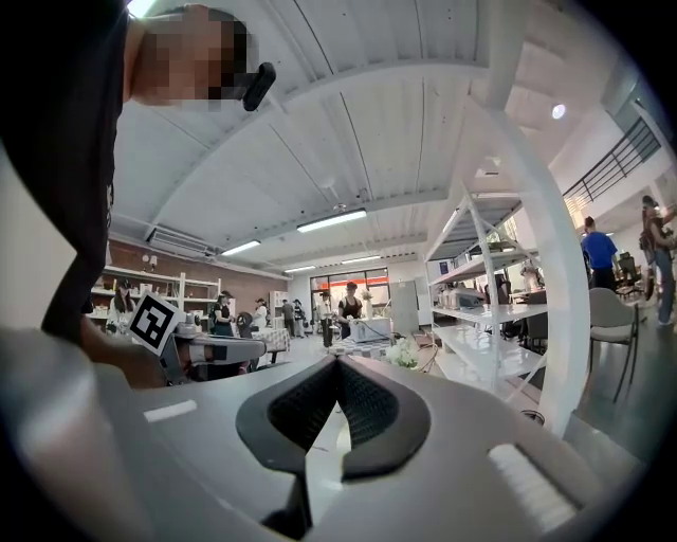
Of the point at <347, 131> and the point at <404, 269>, which lies nearer to the camera?

point at <347, 131>

How much distance separates the camera from the point at <445, 203> in centimetres? Number only.

227

which of the point at <434, 161> and the point at <384, 354> does the camera see from farther away

point at <434, 161>

Depth estimate for the point at <257, 147>, please. (Unit: centimetres) Number only.

137

